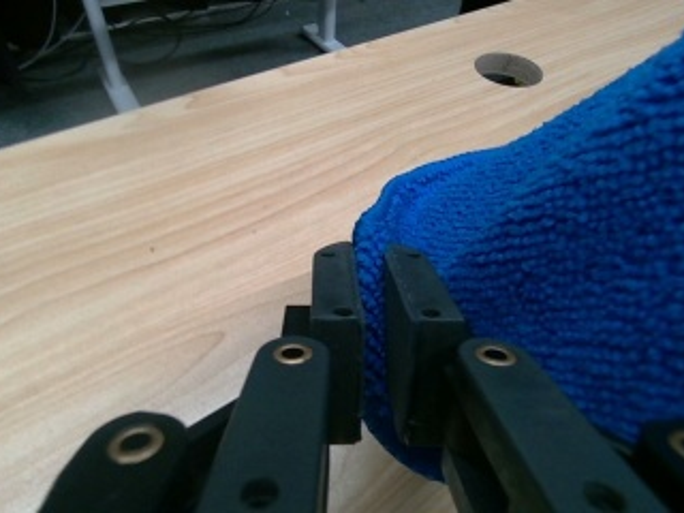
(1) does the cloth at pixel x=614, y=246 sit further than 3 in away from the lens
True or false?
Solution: True
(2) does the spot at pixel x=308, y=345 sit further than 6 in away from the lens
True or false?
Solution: False
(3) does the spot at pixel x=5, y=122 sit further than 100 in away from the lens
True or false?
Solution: False
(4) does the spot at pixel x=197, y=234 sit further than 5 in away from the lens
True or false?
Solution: True
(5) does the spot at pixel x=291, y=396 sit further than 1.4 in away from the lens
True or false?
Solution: True
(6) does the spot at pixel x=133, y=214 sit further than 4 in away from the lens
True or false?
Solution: True
